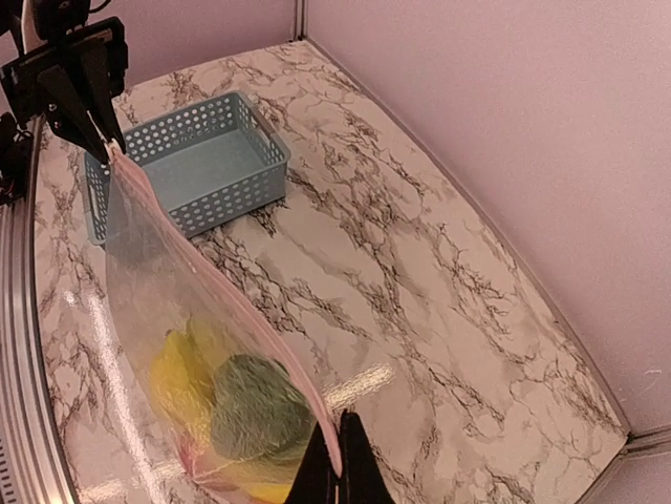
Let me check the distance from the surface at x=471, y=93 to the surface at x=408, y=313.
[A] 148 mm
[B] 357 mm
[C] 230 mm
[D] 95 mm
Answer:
[B] 357 mm
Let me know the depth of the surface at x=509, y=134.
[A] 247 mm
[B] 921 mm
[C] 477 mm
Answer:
[C] 477 mm
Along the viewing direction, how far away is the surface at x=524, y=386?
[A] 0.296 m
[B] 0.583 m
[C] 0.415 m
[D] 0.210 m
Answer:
[C] 0.415 m
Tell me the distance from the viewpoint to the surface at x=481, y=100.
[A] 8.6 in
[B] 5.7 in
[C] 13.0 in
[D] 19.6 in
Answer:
[D] 19.6 in
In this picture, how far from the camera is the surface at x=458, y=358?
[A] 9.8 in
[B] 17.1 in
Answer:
[B] 17.1 in
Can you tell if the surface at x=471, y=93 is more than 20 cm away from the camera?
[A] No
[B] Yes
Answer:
[B] Yes
